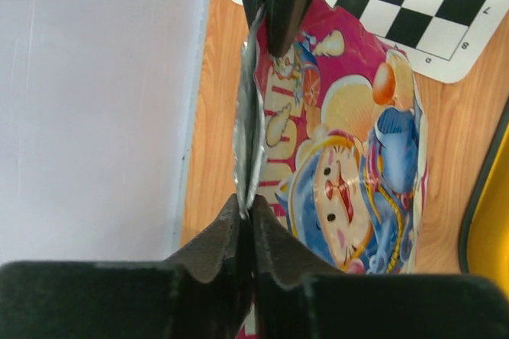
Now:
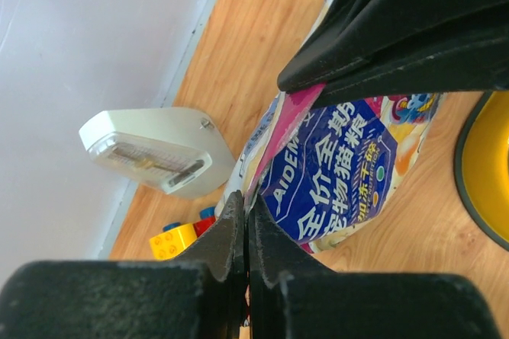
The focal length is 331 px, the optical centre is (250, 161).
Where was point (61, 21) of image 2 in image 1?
[56, 229]
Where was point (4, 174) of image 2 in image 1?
out of view
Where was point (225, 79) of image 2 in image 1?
[219, 204]
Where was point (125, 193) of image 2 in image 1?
hidden
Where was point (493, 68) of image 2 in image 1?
moved
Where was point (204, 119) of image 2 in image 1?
hidden
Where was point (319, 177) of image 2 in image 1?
out of view
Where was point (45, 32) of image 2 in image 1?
[45, 245]
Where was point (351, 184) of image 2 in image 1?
out of view
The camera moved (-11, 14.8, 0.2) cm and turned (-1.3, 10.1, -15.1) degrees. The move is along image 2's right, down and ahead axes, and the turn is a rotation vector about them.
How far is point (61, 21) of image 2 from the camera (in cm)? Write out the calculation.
Match in image 1: (56, 229)
Lens distortion: small
With the camera's turn undone = (56, 229) rotated by (1.3, -10.1, 15.1) degrees = (-43, 162)
Shift in y = 162 − 21 = 141 px
Pixels from centre = 162 − 161 = 1 px
Depth = (focal length × move down − pixels from centre × move ahead) / shift = (331 × 14.8 − 1 × 0.2) / 141 = (4898.8 − 0.2) / 141 = 4898.6 / 141 = 34.7 cm
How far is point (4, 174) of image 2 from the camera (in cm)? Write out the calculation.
Match in image 1: out of view, so can't triangulate
Depth ≈ 35.6 cm
